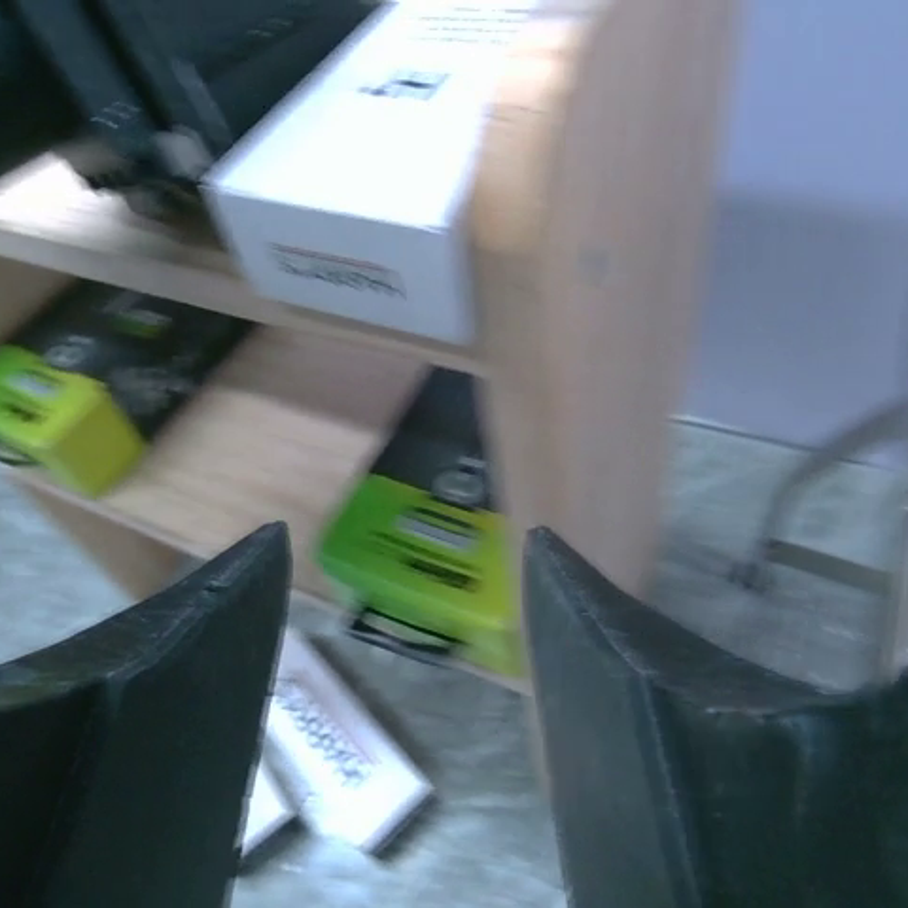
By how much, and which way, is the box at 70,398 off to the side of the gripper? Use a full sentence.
Centering the tool tip on the box at 70,398 calls for a sideways translation of 19.9 cm left.
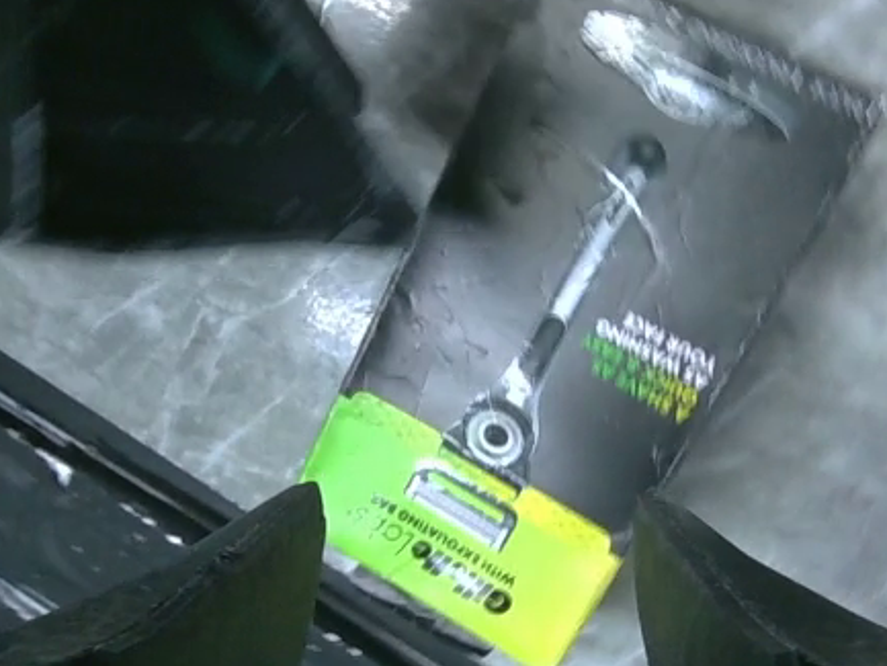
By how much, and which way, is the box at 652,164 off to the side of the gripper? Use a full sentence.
Centering the tool tip on the box at 652,164 calls for a sideways translation of 4.4 cm right.
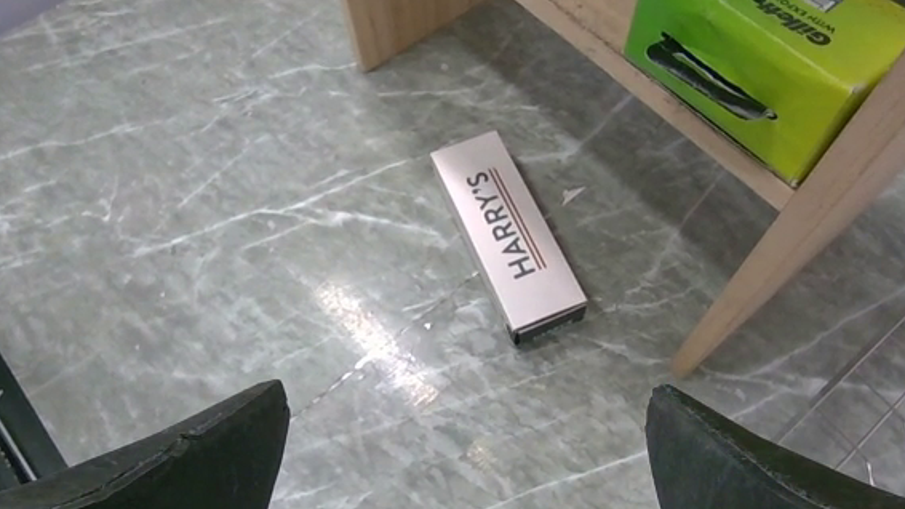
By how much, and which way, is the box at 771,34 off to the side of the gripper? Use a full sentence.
Centering the tool tip on the box at 771,34 calls for a sideways translation of 10.8 cm right.
